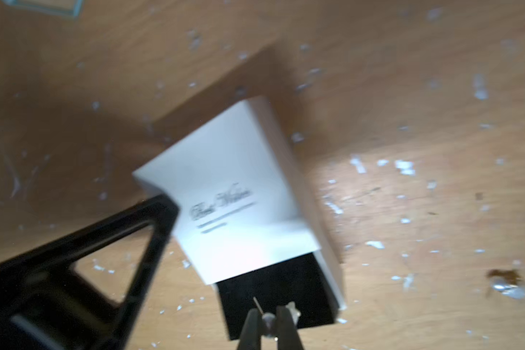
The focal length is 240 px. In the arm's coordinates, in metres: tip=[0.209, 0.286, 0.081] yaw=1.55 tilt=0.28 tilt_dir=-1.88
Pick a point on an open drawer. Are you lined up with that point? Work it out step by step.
Open drawer: at (271, 280)
Spot straight below the gripper: (289, 258)
Error right in the image ≈ -0.009 m
Error up in the image ≈ -0.017 m
Image right, in the arm's axes = (cos(yaw), sin(yaw)) = (cos(1.55), sin(1.55)) = (0.021, 1.000)
Image up, in the arm's axes = (-sin(yaw), cos(yaw)) = (-1.000, 0.021)
Move = error right × image right + error up × image up = -0.009 × (0.021, 1.000) + (-0.017) × (-1.000, 0.021) = (0.017, -0.009) m
New position = tip + move = (0.209, 0.286) + (0.017, -0.009) = (0.226, 0.277) m
Length of the move = √(0.017² + (-0.009)²) = 0.019 m
Lined up (within 0.02 m)? 0.019 < 0.02, so yes
